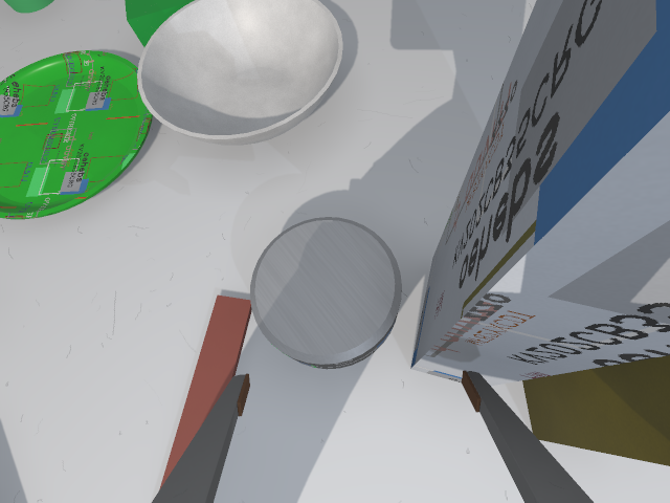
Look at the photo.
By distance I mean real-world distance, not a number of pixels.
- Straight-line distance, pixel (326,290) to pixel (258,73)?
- 20.8 cm.
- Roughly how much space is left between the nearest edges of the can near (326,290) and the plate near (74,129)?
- 13.9 cm.
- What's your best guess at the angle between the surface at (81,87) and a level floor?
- 0°.
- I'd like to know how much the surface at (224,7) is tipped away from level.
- 63°.
